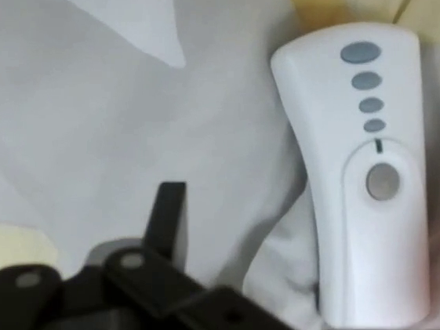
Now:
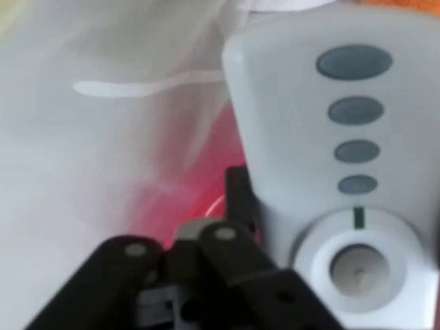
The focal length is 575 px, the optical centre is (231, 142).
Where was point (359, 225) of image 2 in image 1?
moved
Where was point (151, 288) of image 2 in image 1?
on the gripper
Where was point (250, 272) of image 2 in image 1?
on the gripper
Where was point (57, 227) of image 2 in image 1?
out of view
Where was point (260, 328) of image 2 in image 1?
on the gripper
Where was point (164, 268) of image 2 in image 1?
on the gripper
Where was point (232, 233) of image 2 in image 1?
on the gripper
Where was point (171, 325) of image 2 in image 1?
on the gripper
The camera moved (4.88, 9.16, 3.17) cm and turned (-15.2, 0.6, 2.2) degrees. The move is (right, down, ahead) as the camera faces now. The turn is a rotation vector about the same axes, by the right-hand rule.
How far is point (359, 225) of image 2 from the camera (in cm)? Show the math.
Same point in image 1: it moved, so can't triangulate
Depth by eye ≈ 13.7 cm
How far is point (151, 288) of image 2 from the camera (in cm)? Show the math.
Same point in image 1: it moves with the camera, so can't triangulate
Depth by eye ≈ 11.1 cm
